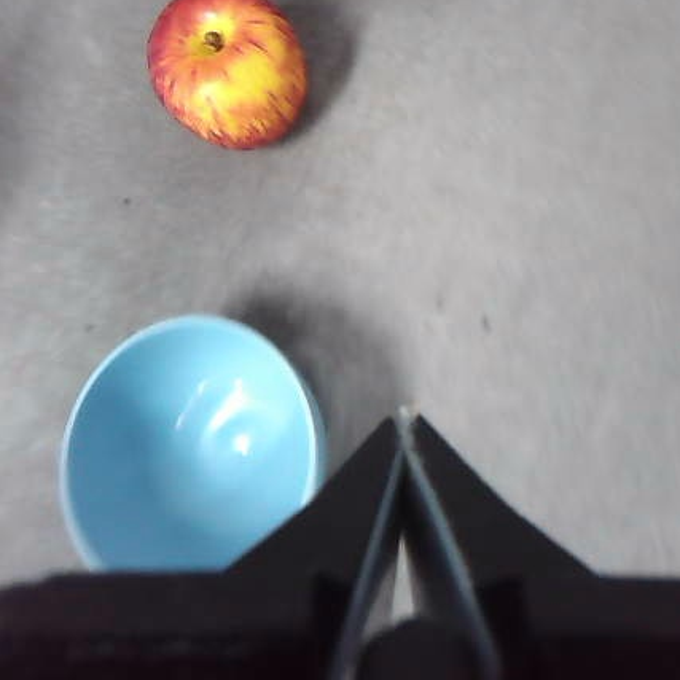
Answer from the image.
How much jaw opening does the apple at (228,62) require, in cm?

8.0 cm.

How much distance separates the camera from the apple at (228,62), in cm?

33.2 cm.

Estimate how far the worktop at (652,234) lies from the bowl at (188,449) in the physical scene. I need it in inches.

9.8 in.

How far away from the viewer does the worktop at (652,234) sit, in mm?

325 mm.

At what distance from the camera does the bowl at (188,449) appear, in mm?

367 mm.

